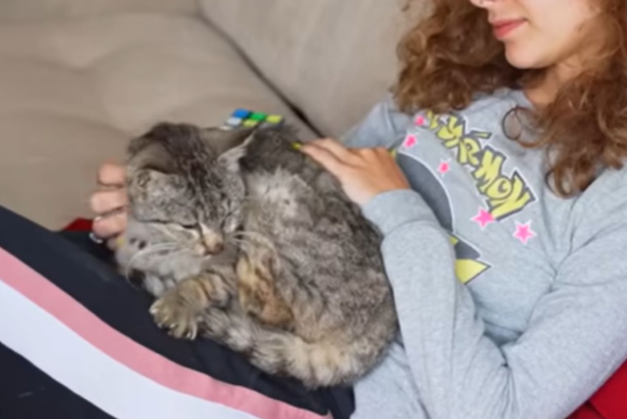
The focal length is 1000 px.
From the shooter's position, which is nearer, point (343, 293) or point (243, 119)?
point (343, 293)

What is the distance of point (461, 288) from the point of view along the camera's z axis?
1.17 metres

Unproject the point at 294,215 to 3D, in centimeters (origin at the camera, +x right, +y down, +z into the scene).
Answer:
(-2, 1, 128)

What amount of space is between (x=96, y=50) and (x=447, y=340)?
133 cm

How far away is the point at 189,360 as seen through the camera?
1108 mm

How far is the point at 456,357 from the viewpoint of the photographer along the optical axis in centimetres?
111

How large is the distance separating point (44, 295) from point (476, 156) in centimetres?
58

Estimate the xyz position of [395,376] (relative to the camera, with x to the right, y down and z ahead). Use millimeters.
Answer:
(100, 202, 1218)

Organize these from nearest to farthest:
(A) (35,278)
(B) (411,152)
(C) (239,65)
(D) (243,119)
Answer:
1. (A) (35,278)
2. (B) (411,152)
3. (D) (243,119)
4. (C) (239,65)

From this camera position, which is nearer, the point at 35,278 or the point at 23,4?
the point at 35,278

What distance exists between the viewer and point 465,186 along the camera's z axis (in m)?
1.29

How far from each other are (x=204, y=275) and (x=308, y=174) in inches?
7.7

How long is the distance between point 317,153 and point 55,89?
0.86 meters

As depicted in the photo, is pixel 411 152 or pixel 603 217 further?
pixel 411 152

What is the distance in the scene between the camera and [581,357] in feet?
3.54

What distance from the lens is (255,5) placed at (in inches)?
82.6

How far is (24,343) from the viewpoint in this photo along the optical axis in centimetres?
106

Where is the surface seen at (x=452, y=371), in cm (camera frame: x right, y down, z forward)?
(15, 18, 111)

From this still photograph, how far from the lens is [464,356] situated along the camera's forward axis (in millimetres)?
1114

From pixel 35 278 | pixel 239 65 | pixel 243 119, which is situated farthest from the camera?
pixel 239 65

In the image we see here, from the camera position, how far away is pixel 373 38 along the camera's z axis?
5.61 feet

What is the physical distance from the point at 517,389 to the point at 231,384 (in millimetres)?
314

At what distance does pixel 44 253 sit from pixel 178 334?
18 centimetres
